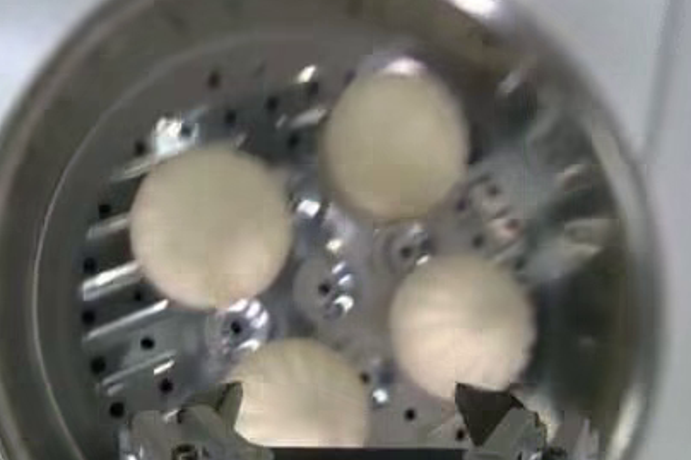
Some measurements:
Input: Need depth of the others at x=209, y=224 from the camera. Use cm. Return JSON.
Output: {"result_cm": 24.7}
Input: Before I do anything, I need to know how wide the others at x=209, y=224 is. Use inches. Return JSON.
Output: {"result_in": 2.9}
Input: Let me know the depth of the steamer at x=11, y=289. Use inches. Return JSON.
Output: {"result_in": 9.0}
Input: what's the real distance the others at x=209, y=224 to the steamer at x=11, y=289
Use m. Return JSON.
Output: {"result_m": 0.085}
